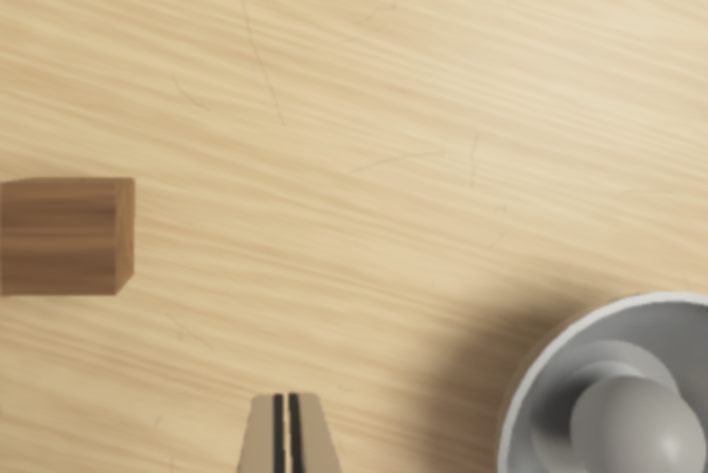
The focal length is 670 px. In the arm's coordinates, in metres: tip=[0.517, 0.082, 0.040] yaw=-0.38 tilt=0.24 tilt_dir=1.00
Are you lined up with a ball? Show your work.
Ball: pixel (638, 440)
Where the gripper would land: (270, 304)
Gap right in the image ≈ 0.119 m
Gap up in the image ≈ -0.042 m
Image right, in the arm's axes = (cos(yaw), sin(yaw)) = (cos(-0.38), sin(-0.38)) = (0.929, -0.371)
Image up, in the arm's axes = (-sin(yaw), cos(yaw)) = (0.371, 0.929)
Move = gap right × image right + gap up × image up = 0.119 × (0.929, -0.371) + (-0.042) × (0.371, 0.929) = (0.095, -0.083) m
Goal = tip + move = (0.517, 0.082) + (0.095, -0.083) = (0.612, -0.001) m
Length of the move = √(0.095² + (-0.083)²) = 0.126 m
Lined up (within 0.02 m)? 0.126 ≥ 0.02, so no
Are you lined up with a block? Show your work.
Block: pixel (67, 236)
Where the gripper would land: (270, 304)
Gap right in the image ≈ -0.065 m
Gap up in the image ≈ 0.034 m
Image right, in the arm's axes = (cos(yaw), sin(yaw)) = (cos(-0.38), sin(-0.38)) = (0.929, -0.371)
Image up, in the arm's axes = (-sin(yaw), cos(yaw)) = (0.371, 0.929)
Move = gap right × image right + gap up × image up = -0.065 × (0.929, -0.371) + 0.034 × (0.371, 0.929) = (-0.048, 0.056) m
Goal = tip + move = (0.517, 0.082) + (-0.048, 0.056) = (0.469, 0.138) m
Length of the move = √((-0.048)² + 0.056²) = 0.074 m
Lined up (within 0.02 m)? 0.074 ≥ 0.02, so no
